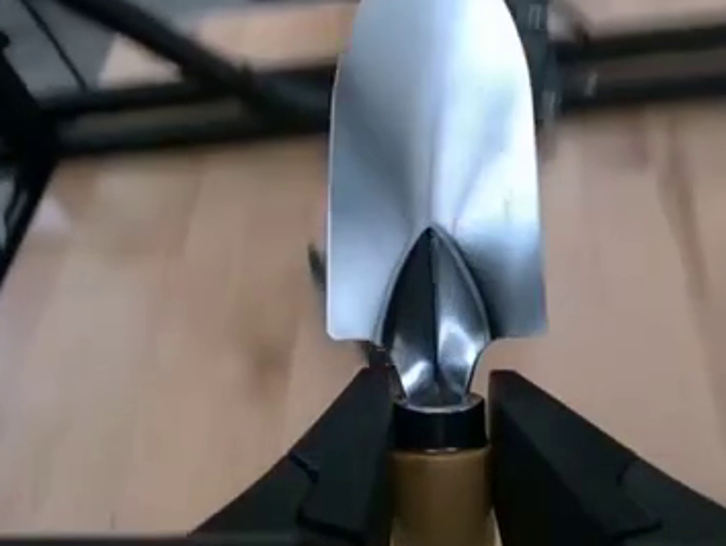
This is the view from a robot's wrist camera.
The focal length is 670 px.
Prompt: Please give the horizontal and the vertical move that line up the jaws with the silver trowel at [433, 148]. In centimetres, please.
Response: left 0 cm, up 4 cm

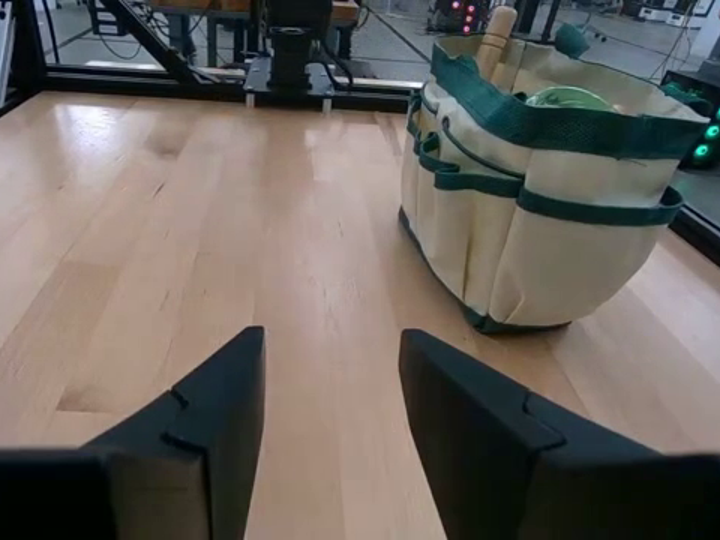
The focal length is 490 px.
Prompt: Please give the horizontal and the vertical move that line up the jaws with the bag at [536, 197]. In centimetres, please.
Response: right 11 cm, up 0 cm

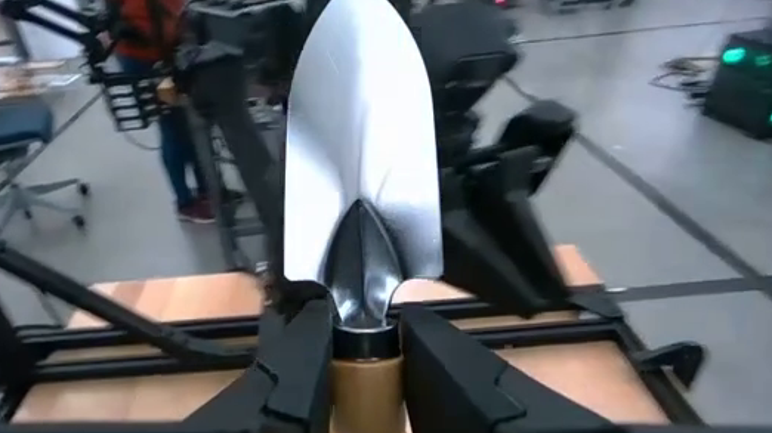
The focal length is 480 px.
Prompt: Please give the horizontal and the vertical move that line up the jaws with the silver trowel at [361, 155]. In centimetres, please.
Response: left 0 cm, up 4 cm

